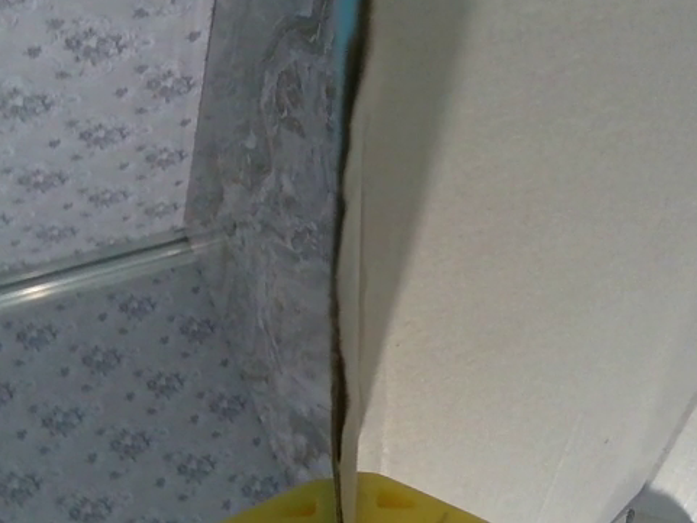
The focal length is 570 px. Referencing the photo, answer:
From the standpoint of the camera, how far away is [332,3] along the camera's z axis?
32.8 centimetres

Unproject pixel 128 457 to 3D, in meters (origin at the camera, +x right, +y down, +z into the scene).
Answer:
(-0.274, 0.244, 0.685)

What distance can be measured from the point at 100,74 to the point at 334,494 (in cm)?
50.7

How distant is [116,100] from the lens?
0.53 meters

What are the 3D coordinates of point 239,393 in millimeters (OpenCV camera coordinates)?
(-149, 181, 763)

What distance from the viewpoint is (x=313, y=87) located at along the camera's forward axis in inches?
14.66

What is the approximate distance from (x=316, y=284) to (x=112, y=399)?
409 mm

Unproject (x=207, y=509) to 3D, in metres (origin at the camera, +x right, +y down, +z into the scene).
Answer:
(-0.176, 0.310, 0.686)

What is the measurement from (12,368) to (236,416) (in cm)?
28.6

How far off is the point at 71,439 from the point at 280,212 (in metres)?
0.43

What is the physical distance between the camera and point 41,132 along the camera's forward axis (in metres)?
0.52

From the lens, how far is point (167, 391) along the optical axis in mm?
735

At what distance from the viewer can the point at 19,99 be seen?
0.48 m

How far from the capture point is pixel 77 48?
46.1 centimetres

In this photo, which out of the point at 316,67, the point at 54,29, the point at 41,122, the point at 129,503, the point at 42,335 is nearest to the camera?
the point at 316,67

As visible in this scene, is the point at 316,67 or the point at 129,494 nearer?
the point at 316,67

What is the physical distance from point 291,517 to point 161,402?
0.71 metres

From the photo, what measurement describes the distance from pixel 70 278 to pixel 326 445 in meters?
0.44

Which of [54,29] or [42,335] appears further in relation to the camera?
[42,335]

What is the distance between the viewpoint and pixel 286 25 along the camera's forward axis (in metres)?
0.38

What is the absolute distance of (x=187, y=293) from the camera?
2.639 feet

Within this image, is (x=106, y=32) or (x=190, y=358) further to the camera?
(x=190, y=358)

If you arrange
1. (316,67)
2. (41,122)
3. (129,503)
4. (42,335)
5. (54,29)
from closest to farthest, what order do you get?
(316,67)
(54,29)
(41,122)
(129,503)
(42,335)
